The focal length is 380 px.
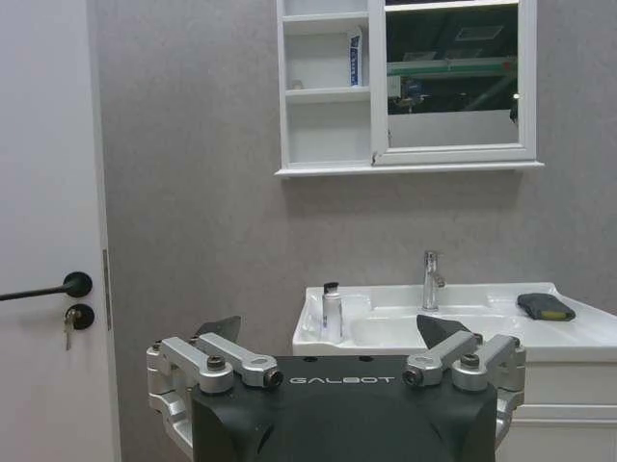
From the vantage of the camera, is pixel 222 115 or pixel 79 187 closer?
pixel 79 187

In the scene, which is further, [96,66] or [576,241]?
[576,241]

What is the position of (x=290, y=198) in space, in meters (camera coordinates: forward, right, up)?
(1.195, -0.061, 0.117)

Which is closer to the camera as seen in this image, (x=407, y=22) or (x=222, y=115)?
(x=407, y=22)

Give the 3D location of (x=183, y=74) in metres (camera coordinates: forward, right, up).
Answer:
(1.190, -0.398, 0.509)

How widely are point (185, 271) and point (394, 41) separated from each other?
945 mm

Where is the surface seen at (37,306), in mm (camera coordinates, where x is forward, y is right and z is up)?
(738, -535, -139)

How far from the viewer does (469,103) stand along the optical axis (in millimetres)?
1074

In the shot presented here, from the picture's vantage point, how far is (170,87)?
3.927ft

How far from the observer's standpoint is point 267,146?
118.7cm

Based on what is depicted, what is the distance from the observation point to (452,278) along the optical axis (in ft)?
3.88

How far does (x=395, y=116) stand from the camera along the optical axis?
1091 millimetres

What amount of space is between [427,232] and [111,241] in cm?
102.6

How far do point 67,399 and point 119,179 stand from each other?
2.362ft

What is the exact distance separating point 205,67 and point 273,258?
24.99 inches

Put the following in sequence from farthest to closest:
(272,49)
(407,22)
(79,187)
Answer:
(272,49), (407,22), (79,187)

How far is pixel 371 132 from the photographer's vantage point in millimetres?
1069

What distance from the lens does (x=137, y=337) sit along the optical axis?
1.27m

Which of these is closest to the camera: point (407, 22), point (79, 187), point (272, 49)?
point (79, 187)

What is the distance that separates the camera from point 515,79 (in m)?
1.05

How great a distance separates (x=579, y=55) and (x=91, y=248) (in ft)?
4.54

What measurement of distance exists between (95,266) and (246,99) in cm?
69.3

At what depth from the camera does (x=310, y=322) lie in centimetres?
96.4
